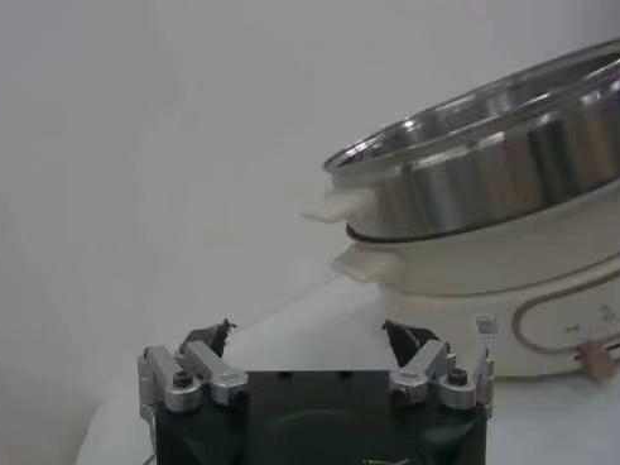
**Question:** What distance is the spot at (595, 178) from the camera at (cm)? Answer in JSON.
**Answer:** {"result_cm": 29.7}

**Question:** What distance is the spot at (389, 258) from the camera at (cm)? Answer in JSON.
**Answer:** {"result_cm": 36.7}

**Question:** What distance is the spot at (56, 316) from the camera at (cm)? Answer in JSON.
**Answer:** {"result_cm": 61.1}

